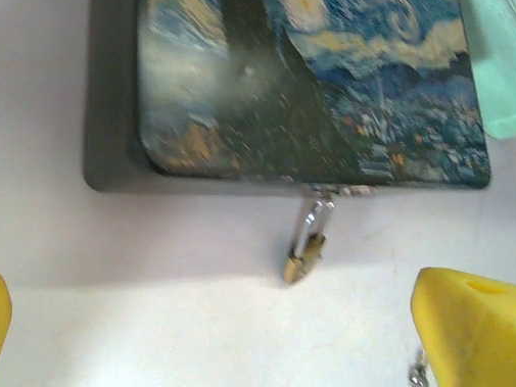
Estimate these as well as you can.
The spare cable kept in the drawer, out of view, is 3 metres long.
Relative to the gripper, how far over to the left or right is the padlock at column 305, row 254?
right: 61 mm
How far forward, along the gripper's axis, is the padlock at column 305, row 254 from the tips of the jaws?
124 mm
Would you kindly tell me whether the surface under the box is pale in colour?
Yes, the surface under the box is pale.
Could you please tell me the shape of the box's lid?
Rectangular with rounded corners
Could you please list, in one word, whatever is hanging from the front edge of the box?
Padlock
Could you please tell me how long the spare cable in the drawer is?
The spare cable in the drawer is 3 metres long.
